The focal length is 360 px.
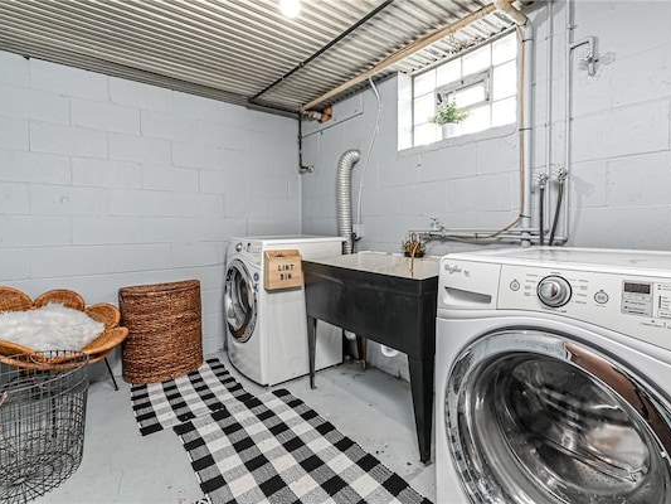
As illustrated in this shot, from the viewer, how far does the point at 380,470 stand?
1615 millimetres

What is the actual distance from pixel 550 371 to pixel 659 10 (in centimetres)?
148

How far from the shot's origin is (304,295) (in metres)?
2.50

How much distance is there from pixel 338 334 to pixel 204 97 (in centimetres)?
222

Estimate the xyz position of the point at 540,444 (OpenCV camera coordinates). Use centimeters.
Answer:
(68, 63, 115)

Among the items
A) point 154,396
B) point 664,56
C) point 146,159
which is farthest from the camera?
point 146,159

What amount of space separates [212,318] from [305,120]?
201cm

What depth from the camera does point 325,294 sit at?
2.18 metres

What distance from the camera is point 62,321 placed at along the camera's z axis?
2215mm

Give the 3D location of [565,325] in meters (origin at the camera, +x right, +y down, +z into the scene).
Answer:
(0.58, 0.19, 0.88)

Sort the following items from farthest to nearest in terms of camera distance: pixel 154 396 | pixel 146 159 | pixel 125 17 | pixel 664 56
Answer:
pixel 146 159 → pixel 154 396 → pixel 125 17 → pixel 664 56

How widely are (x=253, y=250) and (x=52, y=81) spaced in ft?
5.66

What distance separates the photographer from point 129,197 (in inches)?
109

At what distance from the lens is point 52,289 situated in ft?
8.32

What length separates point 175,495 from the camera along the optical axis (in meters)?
1.52

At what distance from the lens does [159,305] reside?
257 centimetres

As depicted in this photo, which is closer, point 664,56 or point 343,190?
point 664,56

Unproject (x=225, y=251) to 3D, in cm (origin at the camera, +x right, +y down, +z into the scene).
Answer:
(-93, -1, 316)

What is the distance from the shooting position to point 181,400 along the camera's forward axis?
2327mm

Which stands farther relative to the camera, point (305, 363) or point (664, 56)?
point (305, 363)

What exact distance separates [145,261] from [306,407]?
1681 millimetres

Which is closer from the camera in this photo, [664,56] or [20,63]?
[664,56]

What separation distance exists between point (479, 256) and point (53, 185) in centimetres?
276
